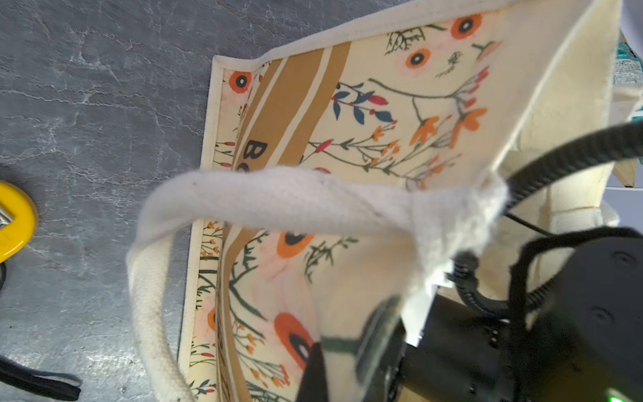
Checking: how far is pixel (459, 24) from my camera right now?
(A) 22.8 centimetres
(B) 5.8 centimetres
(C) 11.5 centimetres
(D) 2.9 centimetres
(C)
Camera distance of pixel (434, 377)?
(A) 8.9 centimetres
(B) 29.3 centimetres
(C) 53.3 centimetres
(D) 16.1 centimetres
(D)
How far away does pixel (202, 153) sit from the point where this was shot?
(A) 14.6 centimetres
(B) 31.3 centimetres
(B)
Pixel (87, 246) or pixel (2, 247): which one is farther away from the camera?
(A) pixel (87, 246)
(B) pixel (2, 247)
(A)
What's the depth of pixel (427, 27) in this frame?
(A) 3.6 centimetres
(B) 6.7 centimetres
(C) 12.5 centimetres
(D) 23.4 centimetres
(C)
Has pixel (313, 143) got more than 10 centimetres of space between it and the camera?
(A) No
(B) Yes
(B)
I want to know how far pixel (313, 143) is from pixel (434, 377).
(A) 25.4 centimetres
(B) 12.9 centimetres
(B)
